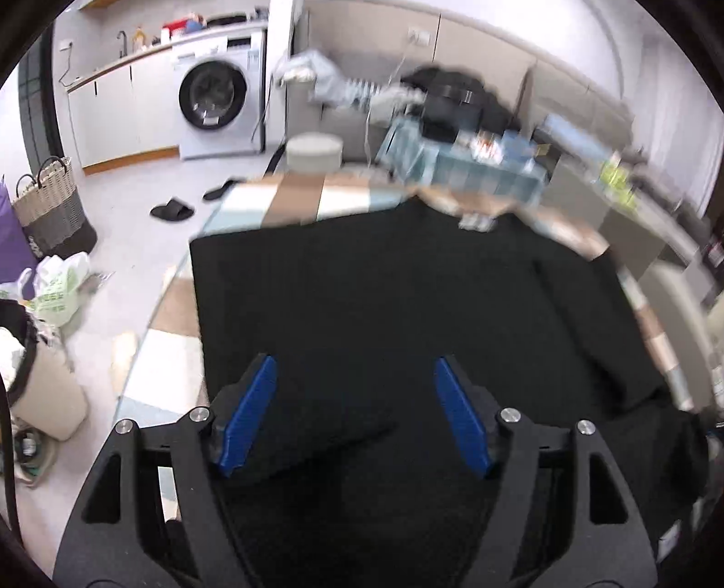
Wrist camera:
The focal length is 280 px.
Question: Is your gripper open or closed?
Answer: Your gripper is open, with a wide gap between its blue-padded fingers.

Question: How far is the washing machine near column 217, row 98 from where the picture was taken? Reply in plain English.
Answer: I'd say 49.3 in.

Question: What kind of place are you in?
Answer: A lived-in room at home

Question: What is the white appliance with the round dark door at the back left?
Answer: It is a front-loading washing machine.

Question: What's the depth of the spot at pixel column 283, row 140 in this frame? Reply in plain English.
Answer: Roughly 58.8 in.

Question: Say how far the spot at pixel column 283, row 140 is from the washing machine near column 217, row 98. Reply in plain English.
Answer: Estimated: 21.5 in.

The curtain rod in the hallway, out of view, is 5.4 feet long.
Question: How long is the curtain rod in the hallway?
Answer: 5.4 feet

